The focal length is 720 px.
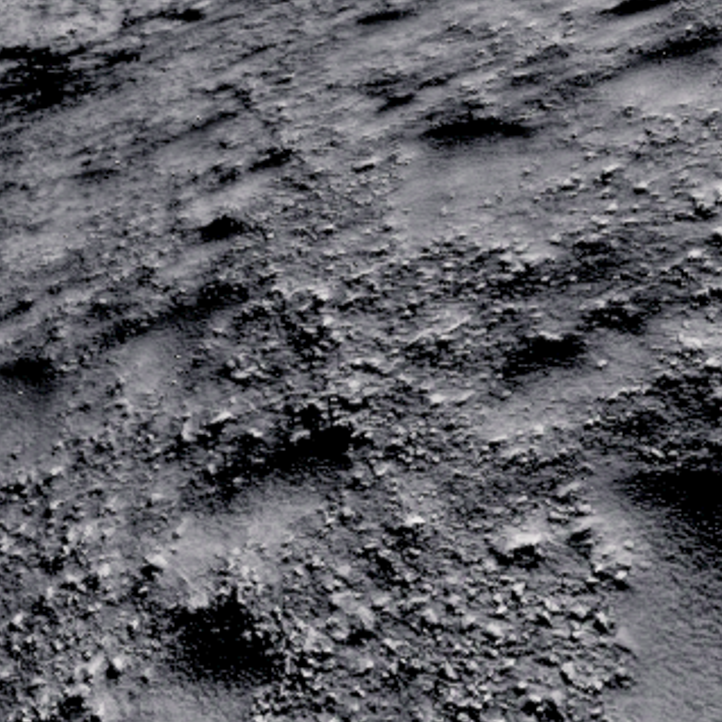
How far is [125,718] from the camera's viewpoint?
3.43 metres

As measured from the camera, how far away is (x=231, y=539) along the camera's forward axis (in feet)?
12.7

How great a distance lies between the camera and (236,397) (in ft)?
15.6

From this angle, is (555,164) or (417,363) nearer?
(417,363)

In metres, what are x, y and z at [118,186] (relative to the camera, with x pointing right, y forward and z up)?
(-2.67, 8.98, 2.00)

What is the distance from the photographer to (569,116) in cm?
514

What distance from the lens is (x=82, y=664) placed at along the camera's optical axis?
3812mm

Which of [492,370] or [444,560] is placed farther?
[492,370]

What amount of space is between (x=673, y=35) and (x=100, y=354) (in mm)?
5094

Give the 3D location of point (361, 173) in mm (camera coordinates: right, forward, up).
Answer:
(41, 6131, 1561)

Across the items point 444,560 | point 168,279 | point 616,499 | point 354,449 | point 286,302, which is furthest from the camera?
point 168,279

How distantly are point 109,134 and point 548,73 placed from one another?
23.5 feet

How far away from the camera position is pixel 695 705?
2.16 meters

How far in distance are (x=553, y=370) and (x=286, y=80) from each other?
6.70 m

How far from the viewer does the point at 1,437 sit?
5.95 m

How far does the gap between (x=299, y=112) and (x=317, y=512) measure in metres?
5.46

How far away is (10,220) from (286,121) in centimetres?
421

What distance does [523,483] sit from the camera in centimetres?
312

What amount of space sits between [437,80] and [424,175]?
1.75 meters

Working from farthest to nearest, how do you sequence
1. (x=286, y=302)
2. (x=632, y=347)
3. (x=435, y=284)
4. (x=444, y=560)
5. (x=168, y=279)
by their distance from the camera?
(x=168, y=279) → (x=286, y=302) → (x=435, y=284) → (x=632, y=347) → (x=444, y=560)

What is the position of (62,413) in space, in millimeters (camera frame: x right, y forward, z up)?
(-2098, 5750, -380)

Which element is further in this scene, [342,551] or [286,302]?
[286,302]

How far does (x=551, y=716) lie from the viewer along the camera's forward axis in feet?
7.87
